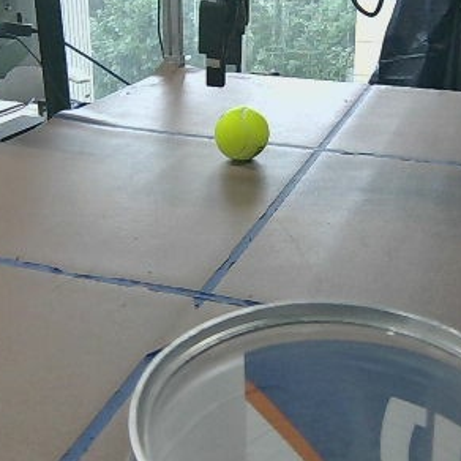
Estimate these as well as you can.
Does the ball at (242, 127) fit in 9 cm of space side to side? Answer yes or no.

Yes

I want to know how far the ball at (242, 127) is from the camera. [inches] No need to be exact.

Approximately 35 in

